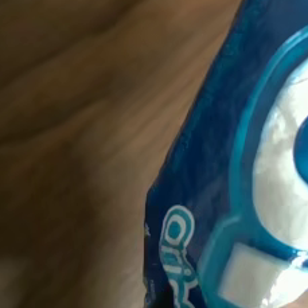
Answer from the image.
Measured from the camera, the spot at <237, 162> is 0.065 meters away.
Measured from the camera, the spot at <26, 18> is 0.161 meters away.
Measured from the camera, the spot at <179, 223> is 0.076 meters away.
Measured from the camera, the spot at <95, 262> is 0.160 meters away.
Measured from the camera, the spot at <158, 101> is 0.168 meters away.
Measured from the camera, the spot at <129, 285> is 0.161 meters away.
